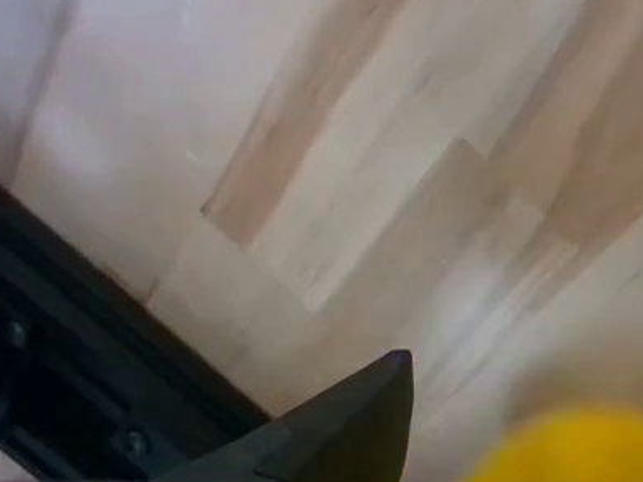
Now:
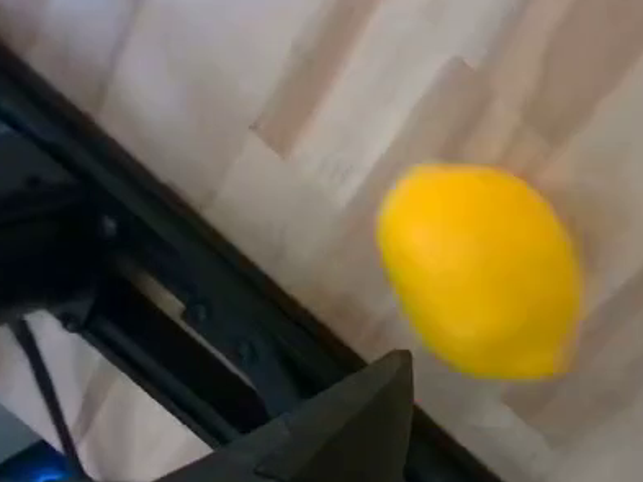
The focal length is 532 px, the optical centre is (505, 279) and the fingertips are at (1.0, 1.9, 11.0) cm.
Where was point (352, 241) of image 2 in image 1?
[329, 346]
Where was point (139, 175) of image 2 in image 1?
[66, 262]
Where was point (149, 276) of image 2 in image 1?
[80, 377]
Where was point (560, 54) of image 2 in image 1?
[597, 144]
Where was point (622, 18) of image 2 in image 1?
out of view
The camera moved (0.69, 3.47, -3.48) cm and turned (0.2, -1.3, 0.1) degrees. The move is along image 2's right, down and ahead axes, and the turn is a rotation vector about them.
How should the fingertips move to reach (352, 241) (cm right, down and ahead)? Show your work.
Match in image 1: (329, 346)
Lens distortion: small
Corrected for the turn = (329, 346) rotated by (-0.2, 1.3, -0.1) degrees = (342, 348)
Disparity in y = 348 - 241 = 107 px
Pixels from centre = 348 - 279 = 69 px
Depth = (focal length * move down - pixels from centre * move ahead) / disparity = (532 * 3.47 - 69 * (-3.48)) / 107 = (1846.04 - (-240.12)) / 107 = 2086.16 / 107 = 19.5 cm
Right of the camera = (x - centre x) * depth / focal length = (352 - 505) * 19.5 / 532 = -5.6 cm
Down from the camera = (y - centre y) * depth / focal length = (241 - 279) * 19.5 / 532 = -1.4 cm
Offset = (right, down, depth) - fingertips = (-5.6, -1.4, 19.5) - (1.0, 1.9, 11.0) = (-6.6, -3.3, 8.5) cm
Between the fingers? no
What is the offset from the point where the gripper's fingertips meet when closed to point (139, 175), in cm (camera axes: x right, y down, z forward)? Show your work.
Match in image 1: (66, 262)
Lens distortion: small
Corrected for the turn = (66, 262) rotated by (-0.2, 1.3, -0.1) degrees = (86, 265)
Disparity in y = 265 - 175 = 90 px
Pixels from centre = 265 - 279 = -14 px
Depth = (focal length * move down - pixels from centre * move ahead) / disparity = (532 * 3.47 - (-14) * (-3.48)) / 90 = (1846.04 - 48.72) / 90 = 1797.32 / 90 = 20.0 cm
Right of the camera: about -13.9 cm
Down from the camera: about -4.0 cm
Offset = (right, down, depth) - fingertips = (-13.9, -4.0, 20.0) - (1.0, 1.9, 11.0) = (-14.9, -5.9, 9.0) cm
Between the fingers? no
